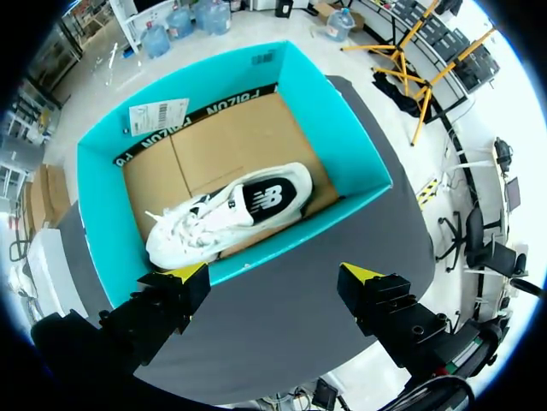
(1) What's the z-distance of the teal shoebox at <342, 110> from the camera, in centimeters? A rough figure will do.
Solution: ~21 centimeters
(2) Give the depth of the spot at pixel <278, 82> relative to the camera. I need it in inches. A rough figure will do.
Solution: ~13 inches
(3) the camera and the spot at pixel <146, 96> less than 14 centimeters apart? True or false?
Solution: false
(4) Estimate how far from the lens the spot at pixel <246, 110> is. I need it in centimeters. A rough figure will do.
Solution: ~34 centimeters
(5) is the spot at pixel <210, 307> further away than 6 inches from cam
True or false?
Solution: true
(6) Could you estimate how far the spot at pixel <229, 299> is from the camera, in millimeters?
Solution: ~300 millimeters
